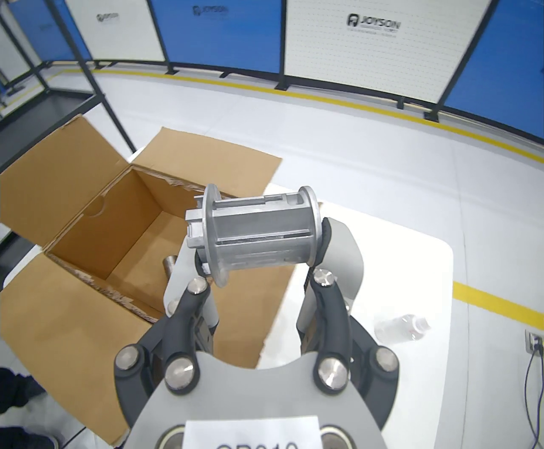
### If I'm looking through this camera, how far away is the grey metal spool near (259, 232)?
Looks like 4.1 inches.

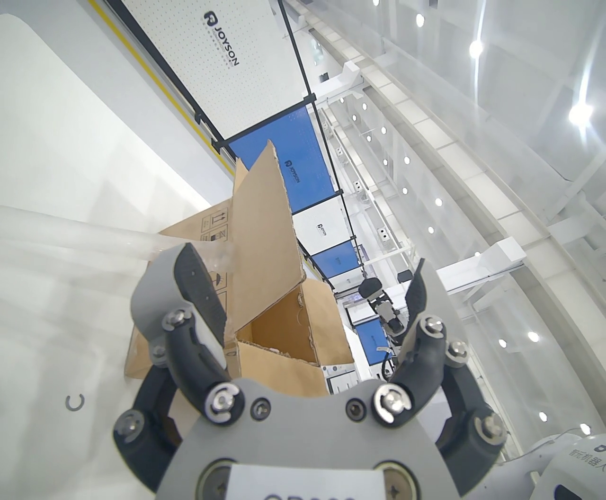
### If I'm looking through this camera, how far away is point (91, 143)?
Looks like 13.0 inches.

